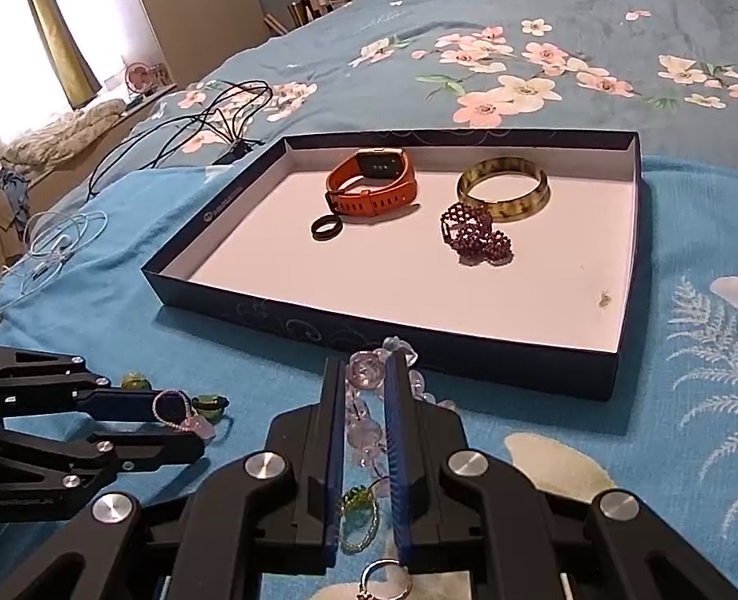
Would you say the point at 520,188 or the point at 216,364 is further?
the point at 520,188

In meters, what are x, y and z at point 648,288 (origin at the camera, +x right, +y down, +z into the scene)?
(0.144, -0.003, 0.225)

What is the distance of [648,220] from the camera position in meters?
0.257

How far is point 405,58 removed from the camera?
712 millimetres

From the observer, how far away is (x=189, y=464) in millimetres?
225

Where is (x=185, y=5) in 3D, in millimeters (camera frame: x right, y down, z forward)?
(-1010, -1588, 2204)

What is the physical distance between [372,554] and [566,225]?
211 mm

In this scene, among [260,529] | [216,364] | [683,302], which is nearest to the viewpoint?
[260,529]

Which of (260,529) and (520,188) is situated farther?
(520,188)

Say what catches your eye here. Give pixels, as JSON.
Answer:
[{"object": "silver ring", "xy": [382, 585]}]

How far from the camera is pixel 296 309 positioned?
9.71 inches

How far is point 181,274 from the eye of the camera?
1.133 feet

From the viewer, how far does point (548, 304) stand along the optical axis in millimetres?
240

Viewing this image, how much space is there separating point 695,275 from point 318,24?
1.489m

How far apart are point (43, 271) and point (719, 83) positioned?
0.929 metres

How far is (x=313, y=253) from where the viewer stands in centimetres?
32.8

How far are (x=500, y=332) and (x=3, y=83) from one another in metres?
2.702

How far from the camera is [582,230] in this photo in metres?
0.270
